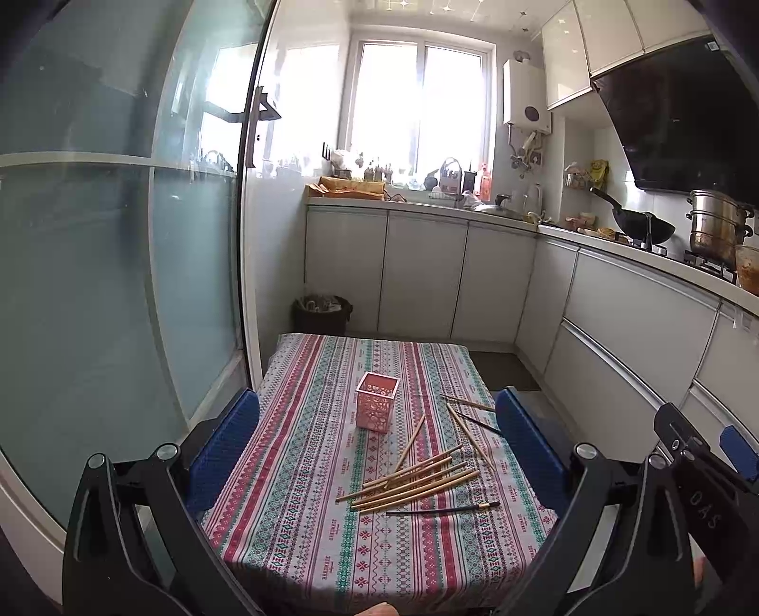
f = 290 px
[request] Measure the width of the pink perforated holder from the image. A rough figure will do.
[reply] 76 millimetres
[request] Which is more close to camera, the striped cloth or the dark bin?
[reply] The striped cloth
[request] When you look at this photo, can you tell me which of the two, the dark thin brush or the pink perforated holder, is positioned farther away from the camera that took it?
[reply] The pink perforated holder
